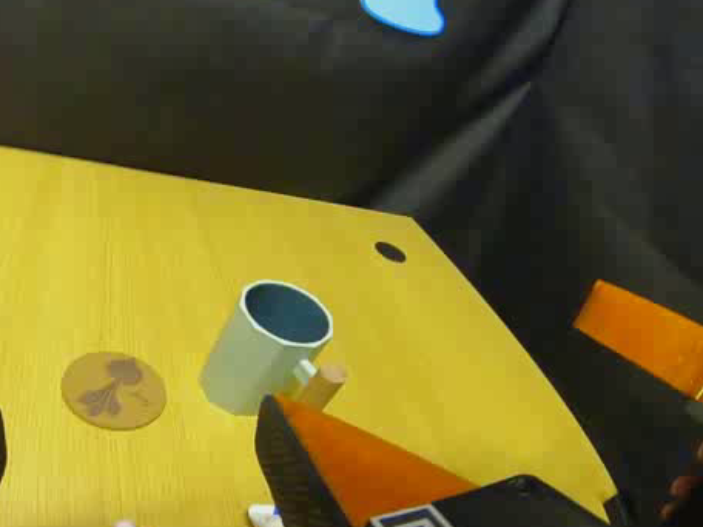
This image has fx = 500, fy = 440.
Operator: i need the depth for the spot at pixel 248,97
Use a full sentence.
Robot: From the look of it, the spot at pixel 248,97 is 25.0 inches from the camera.
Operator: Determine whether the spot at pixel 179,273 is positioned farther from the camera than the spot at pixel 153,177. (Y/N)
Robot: N.
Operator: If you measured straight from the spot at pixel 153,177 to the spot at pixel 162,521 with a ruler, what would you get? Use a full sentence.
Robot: The distance from the spot at pixel 153,177 to the spot at pixel 162,521 is 20.6 inches.
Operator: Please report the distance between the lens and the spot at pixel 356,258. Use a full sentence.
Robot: In this image, the depth of the spot at pixel 356,258 is roughly 27.5 inches.
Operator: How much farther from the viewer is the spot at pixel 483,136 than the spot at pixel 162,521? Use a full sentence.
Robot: Along the optical axis, the spot at pixel 483,136 is offset behind the spot at pixel 162,521 by 22.4 inches.
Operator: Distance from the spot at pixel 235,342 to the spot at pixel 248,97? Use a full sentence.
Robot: The vector from the spot at pixel 248,97 to the spot at pixel 235,342 has a length of 17.3 inches.
